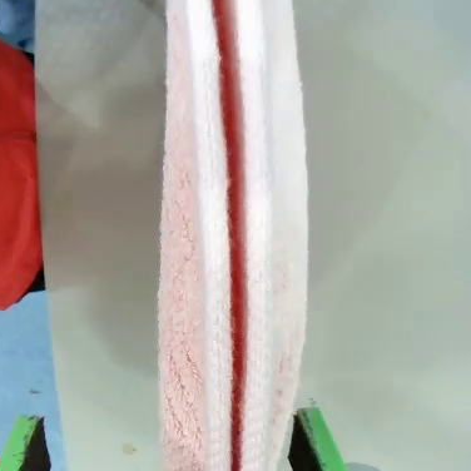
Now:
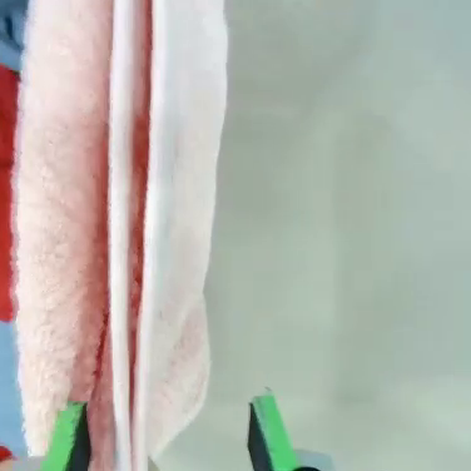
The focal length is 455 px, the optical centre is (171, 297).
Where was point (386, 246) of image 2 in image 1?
[397, 220]
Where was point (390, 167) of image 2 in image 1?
[397, 135]
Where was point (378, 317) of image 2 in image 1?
[391, 296]
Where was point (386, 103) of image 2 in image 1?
[391, 68]
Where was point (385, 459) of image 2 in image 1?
[401, 445]
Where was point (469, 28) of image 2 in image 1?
out of view
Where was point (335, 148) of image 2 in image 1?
[338, 117]
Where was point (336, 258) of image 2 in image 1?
[344, 234]
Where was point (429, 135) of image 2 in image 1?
[437, 102]
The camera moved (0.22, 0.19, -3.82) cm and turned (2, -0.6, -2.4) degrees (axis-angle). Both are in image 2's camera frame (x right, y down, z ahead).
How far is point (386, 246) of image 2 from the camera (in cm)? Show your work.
In image 1: (397, 220)
Lens distortion: too large to triangulate
Depth ~ 47.7 cm
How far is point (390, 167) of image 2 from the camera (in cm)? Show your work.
In image 1: (397, 135)
Lens distortion: too large to triangulate
Depth ~ 46.0 cm
